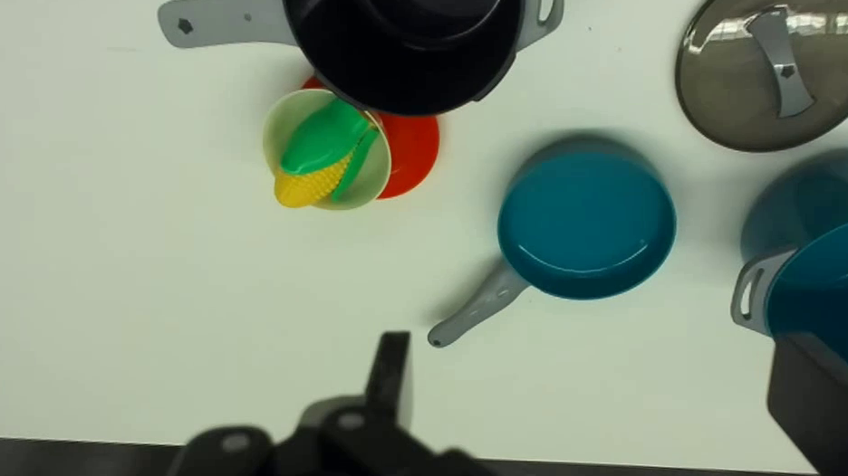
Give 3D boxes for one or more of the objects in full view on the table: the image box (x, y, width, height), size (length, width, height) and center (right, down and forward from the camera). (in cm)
- blue frying pan: [428, 138, 249, 209]; [18.2, 10.9, 2.2]; [9.5, 1.3, 46.0] cm

